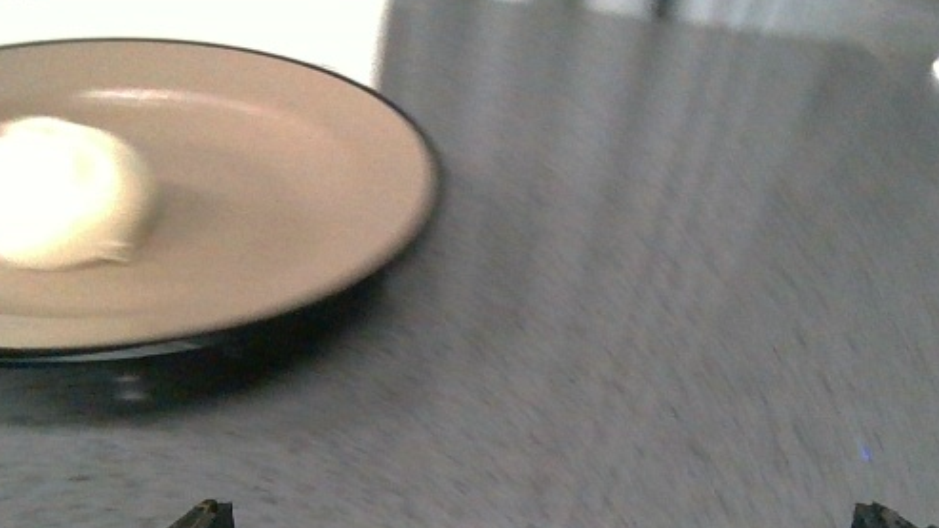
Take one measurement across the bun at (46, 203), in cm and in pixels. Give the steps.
Real size: about 4.8 cm
Endpoints: (31, 267), (67, 121)
Size in pixels = sqrt((67 - 31)^2 + (267 - 121)^2) = 150 px
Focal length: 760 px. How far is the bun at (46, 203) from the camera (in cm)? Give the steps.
Distance from the camera = focal length * real size / size in pixels = 760 * 4.8 / 150 = 24.3 cm
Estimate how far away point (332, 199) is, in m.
0.29
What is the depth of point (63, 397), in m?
0.23
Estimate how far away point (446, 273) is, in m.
0.32
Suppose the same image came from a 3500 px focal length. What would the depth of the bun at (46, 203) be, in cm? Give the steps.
Distance from the camera = focal length * real size / size in pixels = 3500 * 4.8 / 150 = 112.0 cm
